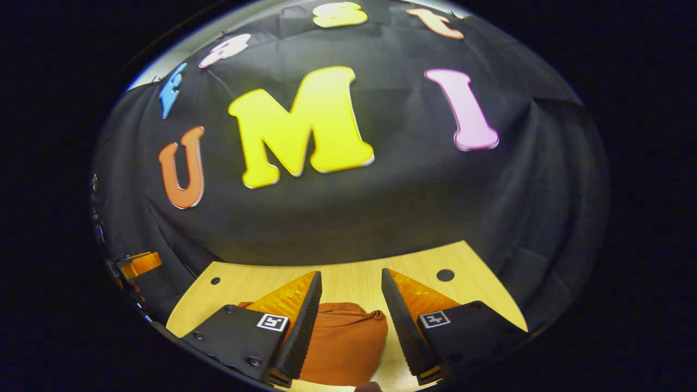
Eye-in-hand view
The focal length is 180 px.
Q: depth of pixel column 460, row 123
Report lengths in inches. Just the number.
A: 14.5
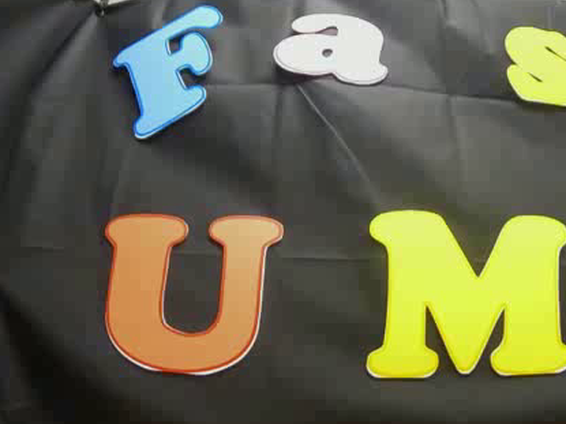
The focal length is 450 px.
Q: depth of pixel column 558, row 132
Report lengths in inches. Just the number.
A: 27.5
